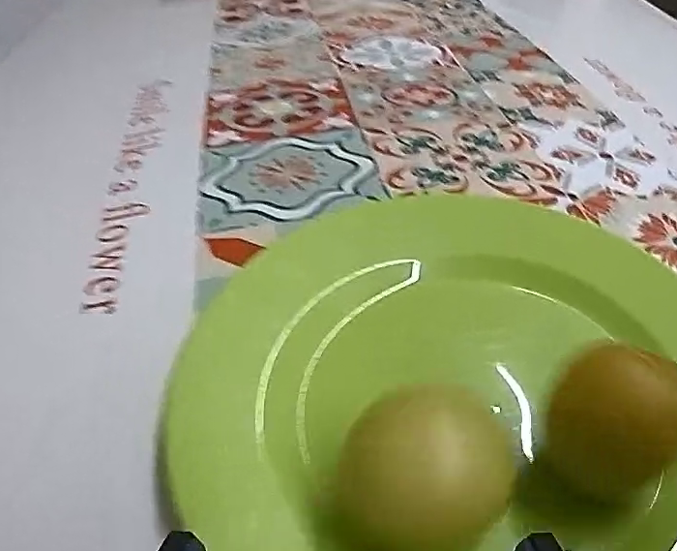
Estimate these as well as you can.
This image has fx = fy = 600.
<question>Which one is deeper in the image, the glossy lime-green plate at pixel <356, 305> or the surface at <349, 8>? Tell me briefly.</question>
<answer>The surface at <349, 8> lies farther out.</answer>
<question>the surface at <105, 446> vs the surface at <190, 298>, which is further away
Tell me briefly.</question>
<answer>The surface at <190, 298> is the more distant one.</answer>
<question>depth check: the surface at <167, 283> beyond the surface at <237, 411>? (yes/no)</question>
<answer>yes</answer>
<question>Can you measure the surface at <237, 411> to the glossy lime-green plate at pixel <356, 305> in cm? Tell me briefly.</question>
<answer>About 7.0 centimeters, straight-line.</answer>
